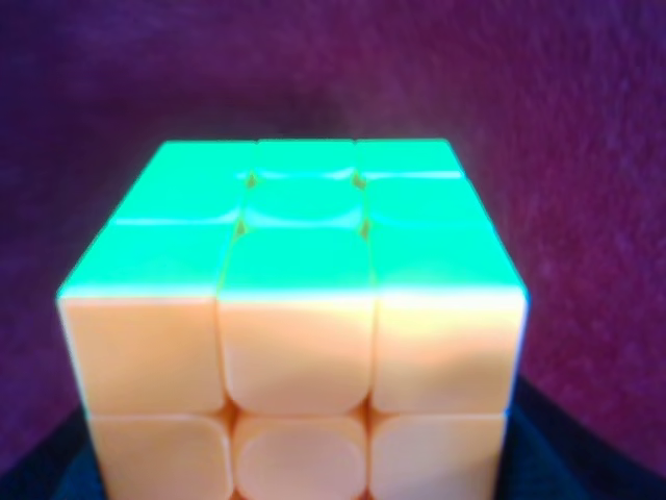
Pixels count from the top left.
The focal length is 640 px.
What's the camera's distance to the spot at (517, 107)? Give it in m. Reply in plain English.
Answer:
The spot at (517, 107) lies at roughly 0.166 metres from the camera.
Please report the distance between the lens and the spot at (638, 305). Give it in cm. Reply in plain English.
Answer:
The range from the camera to the spot at (638, 305) is 18.5 centimetres.
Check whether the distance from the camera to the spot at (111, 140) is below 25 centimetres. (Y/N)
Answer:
Y.
